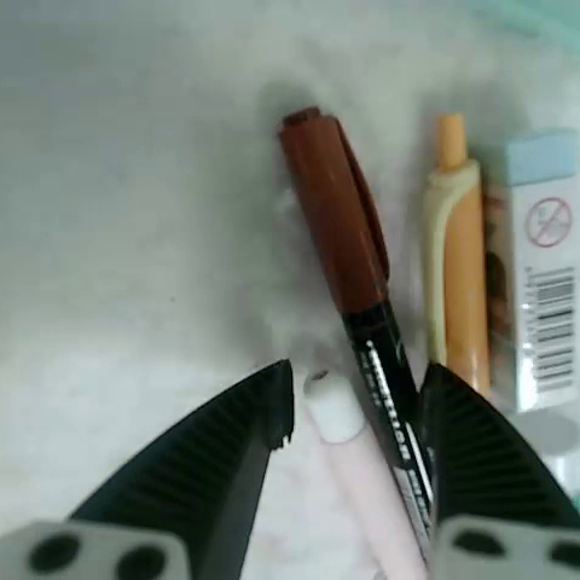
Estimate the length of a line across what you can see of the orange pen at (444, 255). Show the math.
True size: about 1.5 cm
Endpoints: (422, 256), (485, 254)
Size in the image = sqrt((485 - 422)^2 + (256 - 254)^2) = 63 px
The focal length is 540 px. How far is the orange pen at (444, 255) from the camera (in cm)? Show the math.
Depth = focal length * true size / size in the image = 540 * 1.5 / 63 = 12.9 cm
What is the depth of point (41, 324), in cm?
12.5
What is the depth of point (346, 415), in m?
0.135
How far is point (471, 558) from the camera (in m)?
0.072
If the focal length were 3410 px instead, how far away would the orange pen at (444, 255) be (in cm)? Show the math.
Depth = focal length * true size / size in the image = 3410 * 1.5 / 63 = 81.2 cm
